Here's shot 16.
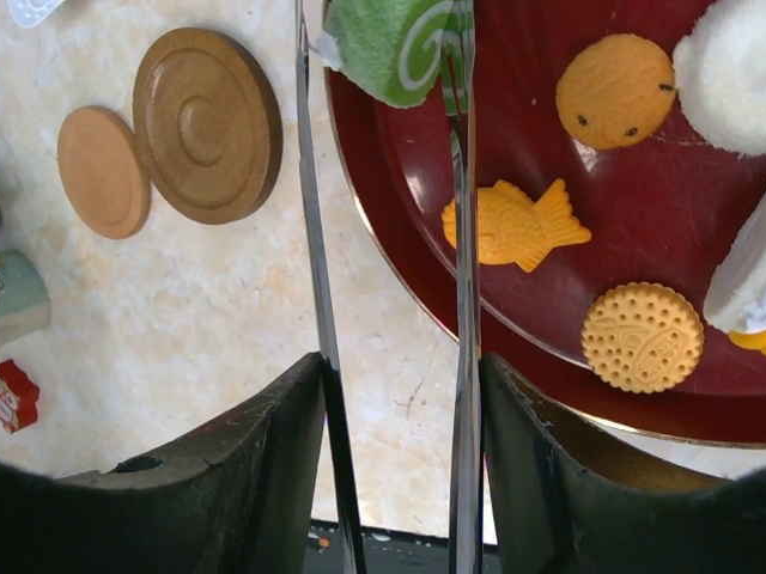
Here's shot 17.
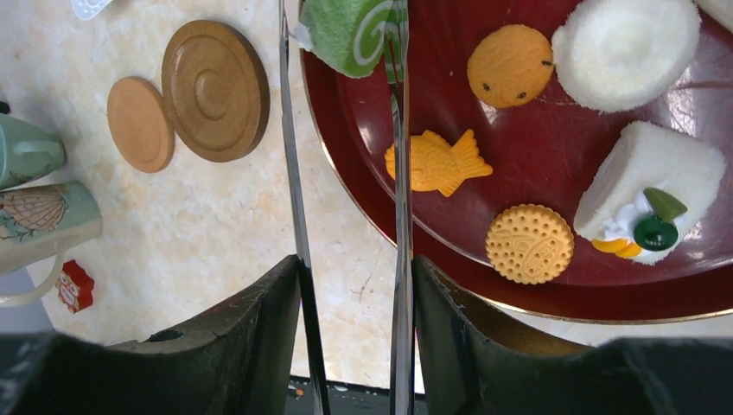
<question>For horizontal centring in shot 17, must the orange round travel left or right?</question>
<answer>left</answer>
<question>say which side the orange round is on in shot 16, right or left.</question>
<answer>right</answer>
